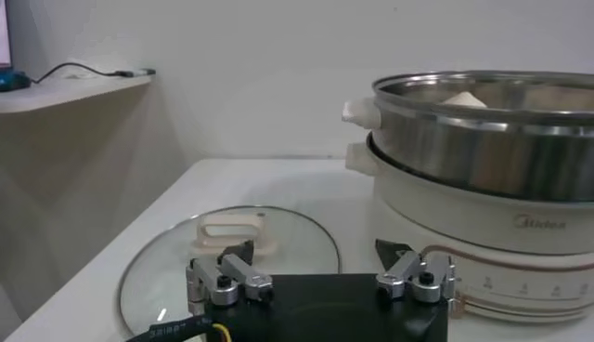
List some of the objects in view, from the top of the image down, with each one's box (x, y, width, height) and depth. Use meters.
1. white food piece: [442, 91, 45, 17], 0.411 m
2. white electric cooker: [346, 137, 248, 186], 0.277 m
3. glass pot lid: [117, 205, 225, 130], 0.373 m

